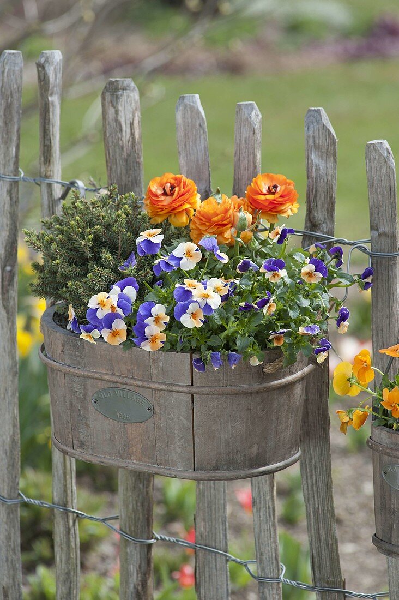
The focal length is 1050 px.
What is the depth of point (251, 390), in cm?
137.3
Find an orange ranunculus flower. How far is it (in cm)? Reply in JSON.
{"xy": [218, 220], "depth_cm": 139.8}
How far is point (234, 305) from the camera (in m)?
1.372
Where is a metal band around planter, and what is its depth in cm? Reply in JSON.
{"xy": [171, 387], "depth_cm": 137.8}
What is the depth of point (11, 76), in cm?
163.4
